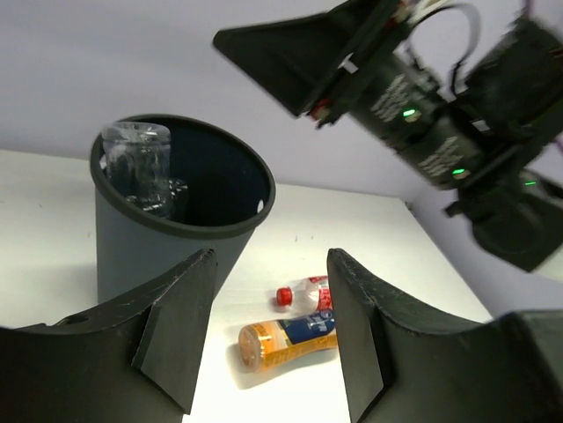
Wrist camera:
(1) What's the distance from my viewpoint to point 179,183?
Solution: Around 17.8 in.
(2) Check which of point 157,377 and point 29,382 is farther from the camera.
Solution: Point 157,377 is farther.
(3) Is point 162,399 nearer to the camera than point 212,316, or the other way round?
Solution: Point 162,399 sits closer.
